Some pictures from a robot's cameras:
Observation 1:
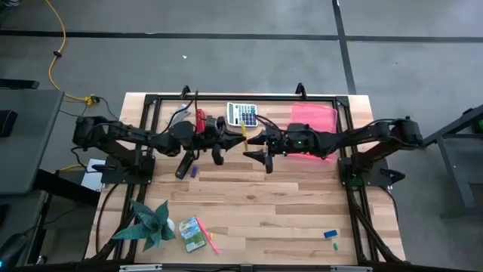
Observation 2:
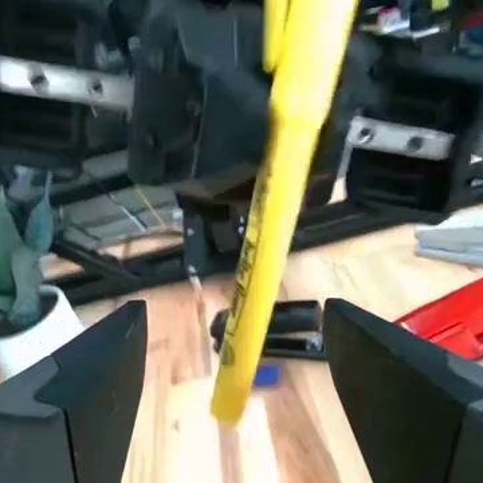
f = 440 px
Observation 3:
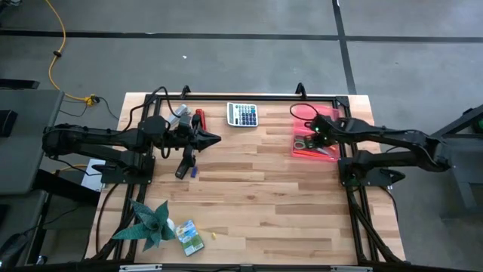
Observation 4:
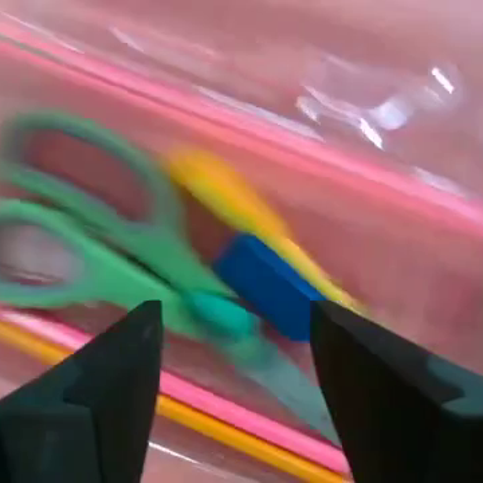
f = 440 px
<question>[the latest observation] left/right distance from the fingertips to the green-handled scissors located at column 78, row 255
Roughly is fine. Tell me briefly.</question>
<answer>6 cm left or so.</answer>
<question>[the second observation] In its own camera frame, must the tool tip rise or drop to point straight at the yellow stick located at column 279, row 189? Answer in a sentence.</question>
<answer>The gripper should go up.</answer>
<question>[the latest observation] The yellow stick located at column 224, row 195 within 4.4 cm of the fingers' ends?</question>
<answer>No</answer>
